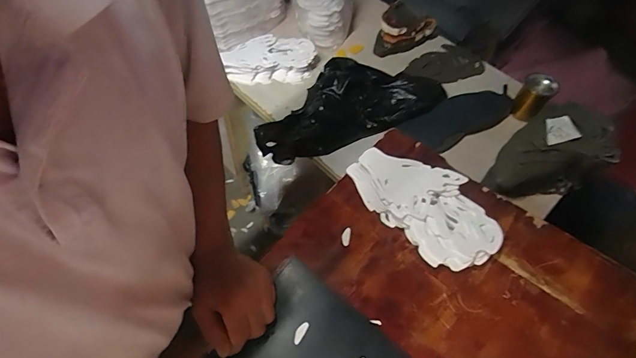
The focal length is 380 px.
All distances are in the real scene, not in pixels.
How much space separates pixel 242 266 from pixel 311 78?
625 mm

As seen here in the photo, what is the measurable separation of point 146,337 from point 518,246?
526 mm

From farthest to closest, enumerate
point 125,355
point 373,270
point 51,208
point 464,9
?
point 464,9 > point 373,270 > point 125,355 > point 51,208

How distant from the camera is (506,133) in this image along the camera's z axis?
2.981 feet

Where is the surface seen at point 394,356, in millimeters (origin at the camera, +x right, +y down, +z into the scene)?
(99, 231, 491)

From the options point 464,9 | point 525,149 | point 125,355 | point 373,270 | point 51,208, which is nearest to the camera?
point 51,208

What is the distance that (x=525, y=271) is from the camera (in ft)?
1.855

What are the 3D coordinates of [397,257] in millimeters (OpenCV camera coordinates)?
(120, 119, 572)

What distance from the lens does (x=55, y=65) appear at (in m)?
0.179

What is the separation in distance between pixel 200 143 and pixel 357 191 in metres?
0.274

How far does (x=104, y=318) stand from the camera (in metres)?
0.294

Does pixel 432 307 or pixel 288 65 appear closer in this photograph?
pixel 432 307

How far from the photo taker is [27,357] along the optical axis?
23.9cm

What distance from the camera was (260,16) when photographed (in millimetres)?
1039

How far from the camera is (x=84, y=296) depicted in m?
0.266

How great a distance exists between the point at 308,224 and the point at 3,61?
0.452m

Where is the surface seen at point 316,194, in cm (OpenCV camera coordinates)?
(-0.5, 5.3, 130.9)

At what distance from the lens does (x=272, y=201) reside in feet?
4.108

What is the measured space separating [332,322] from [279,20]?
3.038ft

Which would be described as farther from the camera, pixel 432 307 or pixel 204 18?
pixel 432 307

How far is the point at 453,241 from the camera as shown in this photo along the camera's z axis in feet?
1.809

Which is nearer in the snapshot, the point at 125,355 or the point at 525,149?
the point at 125,355

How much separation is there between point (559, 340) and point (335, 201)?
0.369 meters
